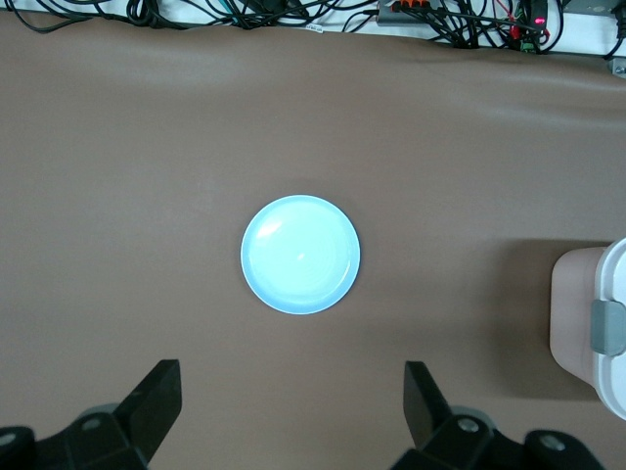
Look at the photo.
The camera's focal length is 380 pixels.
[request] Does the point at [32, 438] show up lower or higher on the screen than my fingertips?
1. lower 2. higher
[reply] 1. lower
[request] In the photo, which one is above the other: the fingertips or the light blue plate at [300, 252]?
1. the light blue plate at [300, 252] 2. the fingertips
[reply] 1. the light blue plate at [300, 252]
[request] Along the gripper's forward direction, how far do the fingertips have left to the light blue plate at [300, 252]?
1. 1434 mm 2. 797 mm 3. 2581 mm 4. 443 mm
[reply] 4. 443 mm
